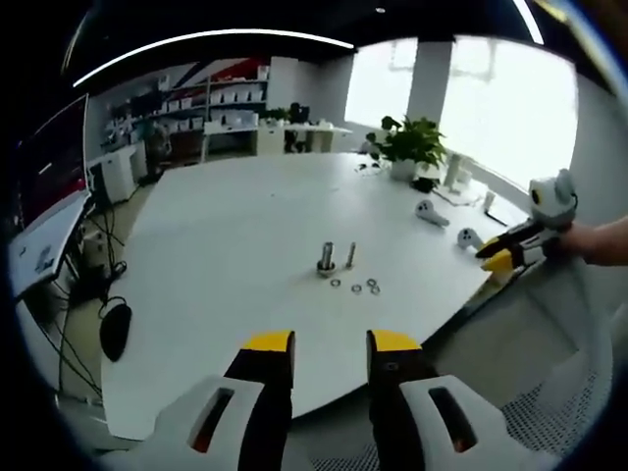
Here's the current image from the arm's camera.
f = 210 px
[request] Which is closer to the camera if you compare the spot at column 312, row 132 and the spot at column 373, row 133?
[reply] the spot at column 373, row 133
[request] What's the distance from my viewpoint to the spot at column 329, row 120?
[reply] approximately 422 centimeters
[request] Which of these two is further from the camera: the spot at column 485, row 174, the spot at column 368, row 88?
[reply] the spot at column 368, row 88
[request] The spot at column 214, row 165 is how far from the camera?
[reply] approximately 92 centimeters
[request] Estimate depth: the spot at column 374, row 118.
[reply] approximately 320 centimeters
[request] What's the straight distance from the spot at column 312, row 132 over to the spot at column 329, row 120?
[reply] approximately 112 centimeters
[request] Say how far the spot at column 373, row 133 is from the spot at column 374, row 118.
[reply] approximately 280 centimeters
